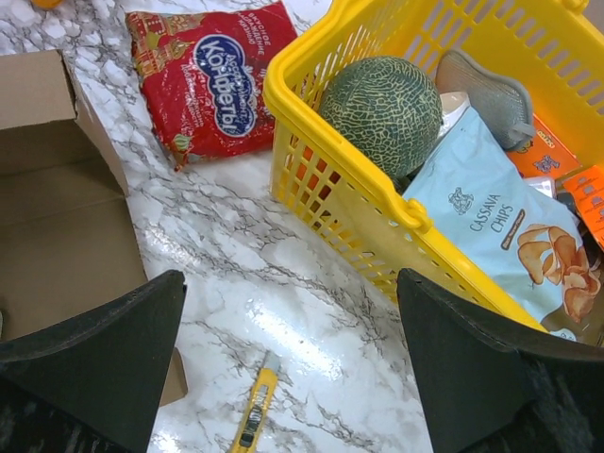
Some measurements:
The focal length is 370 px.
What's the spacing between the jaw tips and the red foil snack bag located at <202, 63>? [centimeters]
38.8
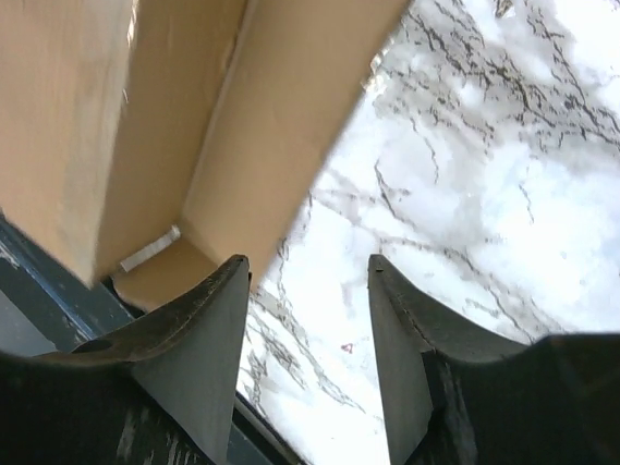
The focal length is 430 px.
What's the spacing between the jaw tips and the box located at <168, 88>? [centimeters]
9.4
